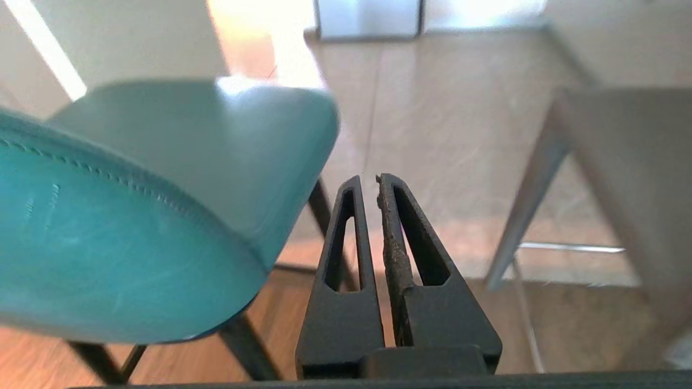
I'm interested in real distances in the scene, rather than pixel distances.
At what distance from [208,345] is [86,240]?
0.812m

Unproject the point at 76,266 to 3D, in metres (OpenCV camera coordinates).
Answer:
(-0.153, 0.040, 0.191)

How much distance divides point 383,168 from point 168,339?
1104 millimetres

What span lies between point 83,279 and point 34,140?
9.0 centimetres

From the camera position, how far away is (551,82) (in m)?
1.695

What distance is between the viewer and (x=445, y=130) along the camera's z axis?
1.481 metres

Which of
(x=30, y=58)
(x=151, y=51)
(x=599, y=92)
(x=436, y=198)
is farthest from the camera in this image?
(x=30, y=58)

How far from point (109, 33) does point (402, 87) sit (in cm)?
132.2

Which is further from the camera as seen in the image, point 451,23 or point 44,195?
point 451,23

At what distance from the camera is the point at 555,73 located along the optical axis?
1750mm

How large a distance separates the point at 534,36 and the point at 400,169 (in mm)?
1474

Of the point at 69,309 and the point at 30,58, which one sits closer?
the point at 69,309

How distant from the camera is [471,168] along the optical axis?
1.294 metres

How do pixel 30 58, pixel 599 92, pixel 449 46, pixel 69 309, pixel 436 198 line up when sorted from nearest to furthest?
pixel 69 309
pixel 599 92
pixel 436 198
pixel 30 58
pixel 449 46

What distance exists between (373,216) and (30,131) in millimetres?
1056

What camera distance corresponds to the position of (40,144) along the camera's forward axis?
0.153m

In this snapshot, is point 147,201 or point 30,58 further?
point 30,58

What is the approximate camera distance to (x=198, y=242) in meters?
0.246

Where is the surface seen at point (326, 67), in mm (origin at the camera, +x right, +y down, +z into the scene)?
(-135, -750, 2035)

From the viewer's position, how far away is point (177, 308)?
0.268 metres

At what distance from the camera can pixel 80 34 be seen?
0.688 meters

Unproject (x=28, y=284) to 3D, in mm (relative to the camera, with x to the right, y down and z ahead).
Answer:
(-179, 50, 191)

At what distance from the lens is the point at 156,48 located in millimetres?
900
